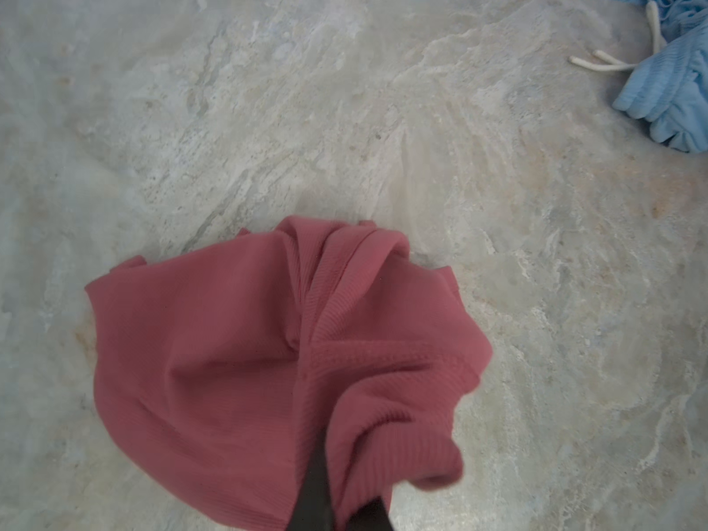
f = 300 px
Looking at this photo, would you say point (157, 340) is nearer to the camera than point (575, 219)? Return a boolean.
True
Does the camera see point (479, 18) from a shorter distance than point (356, 159)? Return a boolean.
False
